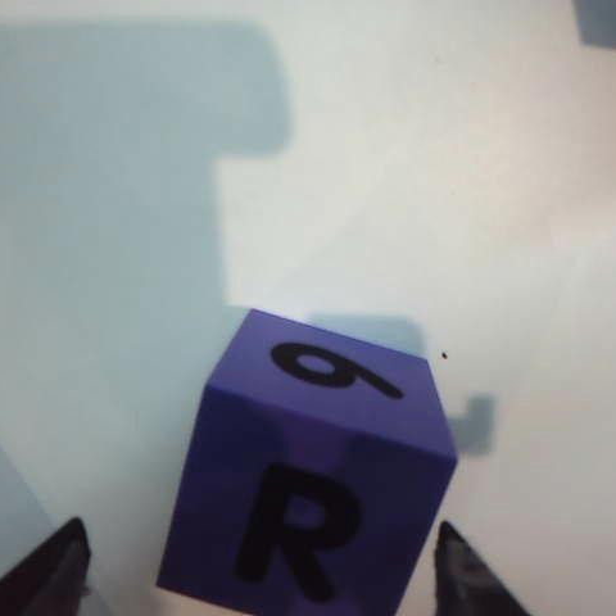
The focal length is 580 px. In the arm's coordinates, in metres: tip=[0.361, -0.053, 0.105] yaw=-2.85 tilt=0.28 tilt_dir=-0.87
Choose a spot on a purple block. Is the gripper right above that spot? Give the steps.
Purple block: pixel (320, 465)
Spot straight below the gripper: (280, 477)
Gap right in the picture ≈ 0.007 m
Gap up in the picture ≈ 0.003 m
Picture right, in the arm's axes = (cos(yaw), sin(yaw)) = (cos(-2.85), sin(-2.85)) = (-0.958, -0.287)
Picture up, in the arm's axes = (-sin(yaw), cos(yaw)) = (0.287, -0.958)
Move = gap right × picture right + gap up × picture up = 0.007 × (-0.958, -0.287) + 0.003 × (0.287, -0.958) = (-0.006, -0.005) m
Goal = tip + move = (0.361, -0.053) + (-0.006, -0.005) = (0.355, -0.058) m
Distance to move = √((-0.006)² + (-0.005)²) = 0.008 m
Lined up (within 0.02 m)? 0.008 < 0.02, so yes
